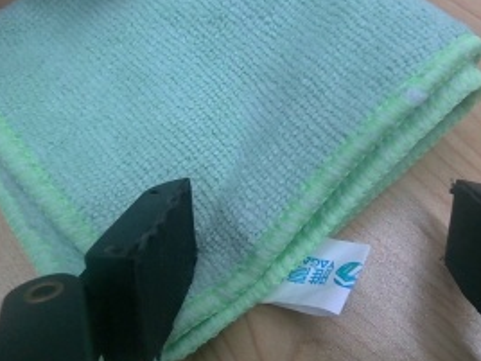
**Question:** Edge to edge, how wide is the small white care label in millimetres?
**Answer:** about 16 mm

**Question:** Can u tell how long the small white care label is
Report lengths in millimetres.
**Answer:** about 26 mm

**Question:** distance from camera to the cloth in millimetres?
**Answer:** about 122 mm

